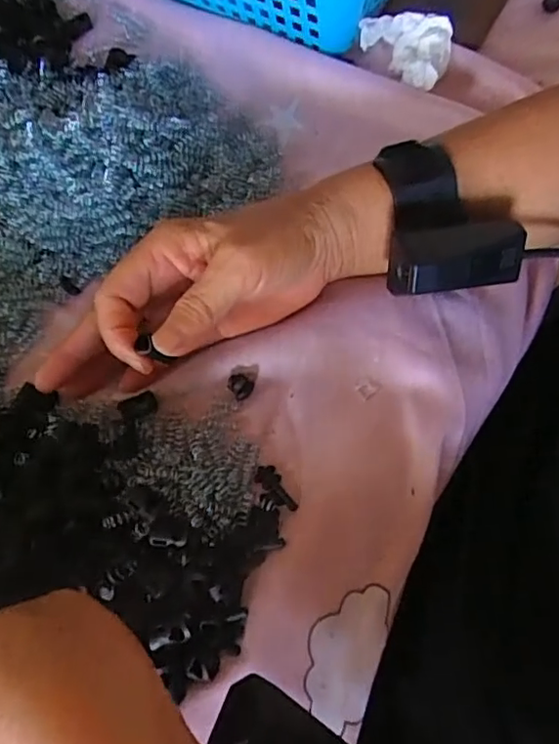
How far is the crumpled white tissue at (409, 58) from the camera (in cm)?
38.2
